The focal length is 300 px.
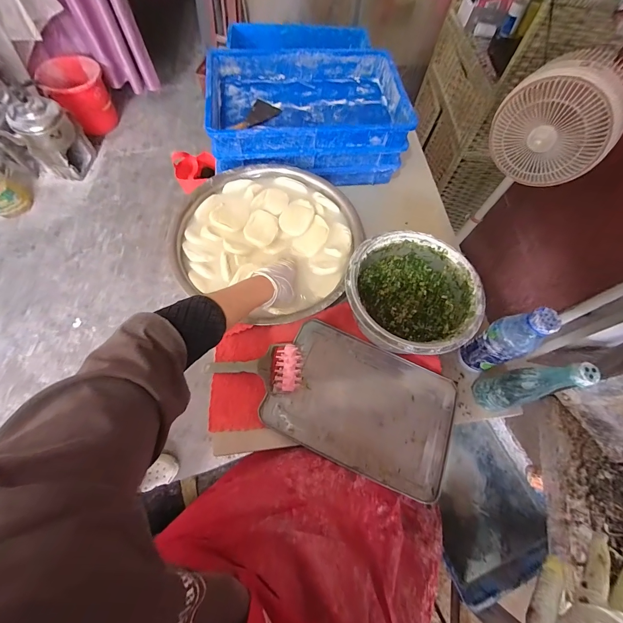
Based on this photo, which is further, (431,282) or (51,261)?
(51,261)

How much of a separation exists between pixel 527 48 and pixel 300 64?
2.026 feet

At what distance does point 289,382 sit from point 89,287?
1.397m

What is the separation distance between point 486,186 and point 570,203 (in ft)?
1.148

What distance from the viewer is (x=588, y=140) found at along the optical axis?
639mm

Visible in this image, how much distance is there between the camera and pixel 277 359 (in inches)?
22.34

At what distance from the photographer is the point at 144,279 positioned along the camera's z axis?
4.958 feet

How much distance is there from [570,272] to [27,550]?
129.8cm

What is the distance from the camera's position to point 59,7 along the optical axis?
54.64 inches

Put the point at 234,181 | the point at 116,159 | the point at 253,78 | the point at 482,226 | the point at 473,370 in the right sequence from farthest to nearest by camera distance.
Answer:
the point at 116,159, the point at 482,226, the point at 253,78, the point at 234,181, the point at 473,370

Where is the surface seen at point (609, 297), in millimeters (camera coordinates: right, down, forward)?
(801, -38, 798)

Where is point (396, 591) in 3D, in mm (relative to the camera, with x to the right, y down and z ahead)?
(131, 430, 457)

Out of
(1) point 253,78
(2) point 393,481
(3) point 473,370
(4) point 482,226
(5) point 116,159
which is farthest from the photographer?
(5) point 116,159

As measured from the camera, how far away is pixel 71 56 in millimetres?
1628

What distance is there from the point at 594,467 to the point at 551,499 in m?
0.084

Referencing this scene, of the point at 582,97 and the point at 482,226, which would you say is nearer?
the point at 582,97

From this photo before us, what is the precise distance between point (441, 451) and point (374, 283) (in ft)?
1.141

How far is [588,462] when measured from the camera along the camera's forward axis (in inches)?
18.47

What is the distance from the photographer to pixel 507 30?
3.559 feet

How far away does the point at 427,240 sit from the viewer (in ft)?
1.983

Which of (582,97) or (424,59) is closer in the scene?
(582,97)

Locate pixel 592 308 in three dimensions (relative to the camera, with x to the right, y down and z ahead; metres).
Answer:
(0.788, -0.008, 0.833)

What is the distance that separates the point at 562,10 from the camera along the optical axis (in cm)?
73.1
